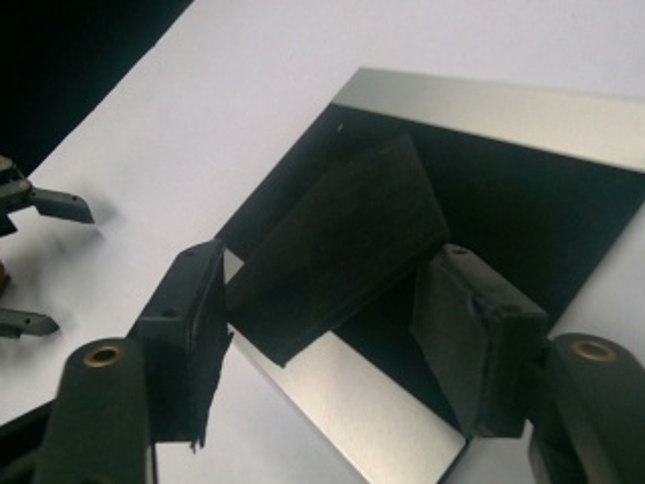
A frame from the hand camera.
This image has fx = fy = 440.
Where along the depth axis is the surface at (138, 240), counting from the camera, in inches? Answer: 10.9 in
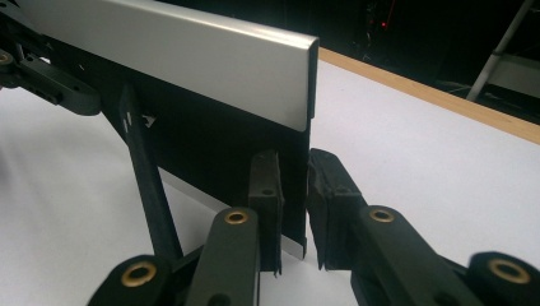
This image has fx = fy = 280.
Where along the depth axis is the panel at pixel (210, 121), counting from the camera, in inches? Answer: 4.8 in
